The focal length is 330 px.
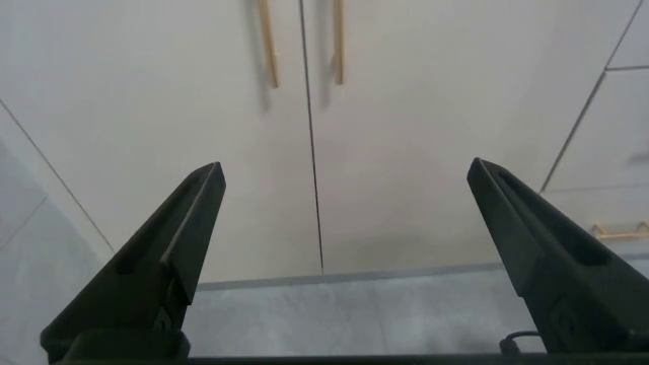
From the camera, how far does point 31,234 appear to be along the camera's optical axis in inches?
19.56

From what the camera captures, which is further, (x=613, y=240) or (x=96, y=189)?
(x=613, y=240)

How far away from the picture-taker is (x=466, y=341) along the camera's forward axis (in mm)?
698

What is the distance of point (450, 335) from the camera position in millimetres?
709

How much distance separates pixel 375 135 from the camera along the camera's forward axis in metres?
0.464

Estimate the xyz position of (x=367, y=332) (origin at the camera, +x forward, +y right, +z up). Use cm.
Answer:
(71.9, 9.6, -32.0)

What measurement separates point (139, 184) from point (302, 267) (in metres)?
0.335

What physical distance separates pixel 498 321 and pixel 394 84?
606 millimetres

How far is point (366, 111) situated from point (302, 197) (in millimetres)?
179

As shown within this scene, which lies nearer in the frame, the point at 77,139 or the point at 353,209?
the point at 77,139

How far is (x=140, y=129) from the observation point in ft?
1.449

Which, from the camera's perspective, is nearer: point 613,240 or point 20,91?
point 20,91

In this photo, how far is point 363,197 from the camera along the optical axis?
1.788 feet

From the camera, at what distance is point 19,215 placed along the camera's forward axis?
1.571 feet

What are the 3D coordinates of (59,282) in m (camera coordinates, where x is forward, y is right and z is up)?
(0.541, -0.437, -0.160)

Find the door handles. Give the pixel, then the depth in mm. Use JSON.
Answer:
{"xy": [266, 41], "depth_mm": 366}

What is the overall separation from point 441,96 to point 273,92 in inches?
8.55

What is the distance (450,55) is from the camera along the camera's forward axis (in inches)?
15.47
